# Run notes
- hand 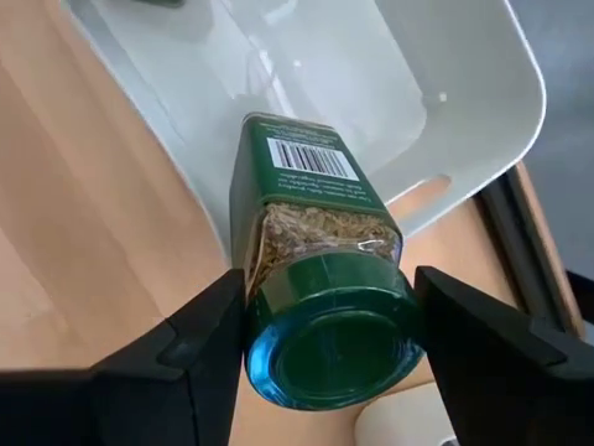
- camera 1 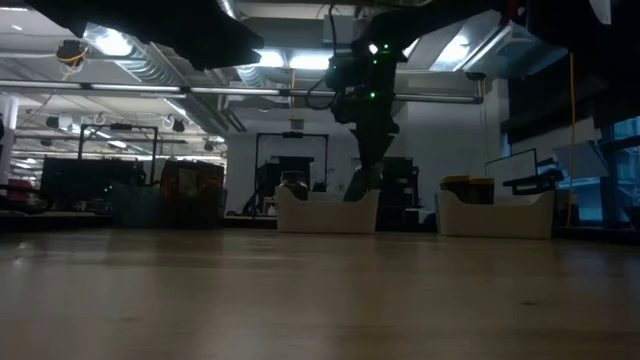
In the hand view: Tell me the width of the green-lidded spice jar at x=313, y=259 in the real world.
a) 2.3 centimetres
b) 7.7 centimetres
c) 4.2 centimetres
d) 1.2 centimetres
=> c
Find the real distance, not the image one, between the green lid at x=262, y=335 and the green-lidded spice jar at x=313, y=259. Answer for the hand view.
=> 2.0 centimetres.
